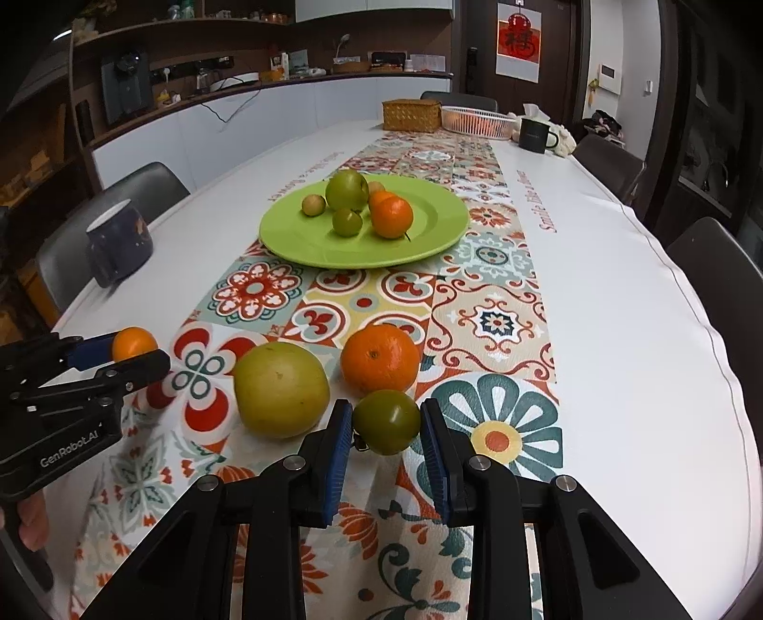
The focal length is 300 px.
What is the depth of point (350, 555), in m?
0.106
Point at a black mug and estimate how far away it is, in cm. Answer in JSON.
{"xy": [533, 134], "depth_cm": 61.7}
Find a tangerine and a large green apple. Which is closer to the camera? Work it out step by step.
Tangerine: at (380, 356), depth ≈ 14.5 cm
Large green apple: at (348, 186), depth ≈ 28.3 cm
Compare the depths: 14.5 < 28.3
Answer: tangerine
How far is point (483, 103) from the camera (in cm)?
97.5
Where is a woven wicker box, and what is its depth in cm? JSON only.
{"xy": [404, 115], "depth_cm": 69.7}
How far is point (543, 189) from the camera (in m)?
0.420
